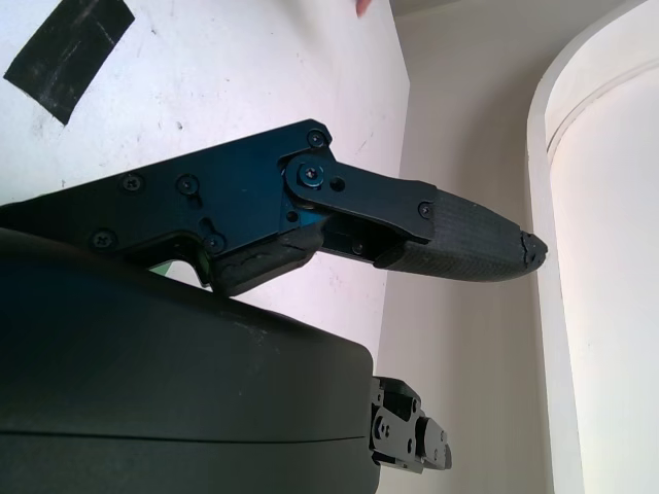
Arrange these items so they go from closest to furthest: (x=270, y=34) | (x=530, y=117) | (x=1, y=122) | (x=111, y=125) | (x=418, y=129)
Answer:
(x=1, y=122), (x=111, y=125), (x=270, y=34), (x=530, y=117), (x=418, y=129)

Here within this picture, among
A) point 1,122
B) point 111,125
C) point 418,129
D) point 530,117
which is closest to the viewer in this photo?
point 1,122

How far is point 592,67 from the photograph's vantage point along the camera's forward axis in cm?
85.8

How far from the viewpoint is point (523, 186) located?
793 millimetres

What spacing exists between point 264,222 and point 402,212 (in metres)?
0.029

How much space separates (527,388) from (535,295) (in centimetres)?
14.3

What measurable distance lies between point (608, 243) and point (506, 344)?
0.877ft

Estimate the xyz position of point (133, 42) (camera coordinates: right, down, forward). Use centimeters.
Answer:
(-11.9, -11.9, 23.3)

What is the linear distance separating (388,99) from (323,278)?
0.469m

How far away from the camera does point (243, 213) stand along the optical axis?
0.257 feet

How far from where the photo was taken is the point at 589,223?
73.3 centimetres

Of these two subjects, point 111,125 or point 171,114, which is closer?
point 111,125

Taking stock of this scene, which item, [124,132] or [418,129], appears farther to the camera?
[418,129]

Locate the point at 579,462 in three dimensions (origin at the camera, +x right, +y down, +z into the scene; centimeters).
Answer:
(27.6, 24.5, 45.8)

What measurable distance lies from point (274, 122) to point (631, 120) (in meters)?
0.792

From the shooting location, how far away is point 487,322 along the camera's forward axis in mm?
678

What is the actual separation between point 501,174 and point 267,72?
1.962ft

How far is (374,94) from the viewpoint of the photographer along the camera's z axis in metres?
0.706

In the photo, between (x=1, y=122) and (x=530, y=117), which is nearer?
(x=1, y=122)

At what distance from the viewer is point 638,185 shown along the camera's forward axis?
742 mm

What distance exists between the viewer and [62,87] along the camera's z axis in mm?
194

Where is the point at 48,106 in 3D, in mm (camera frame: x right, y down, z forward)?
(-135, -66, 188)

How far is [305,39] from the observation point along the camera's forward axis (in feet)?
1.473
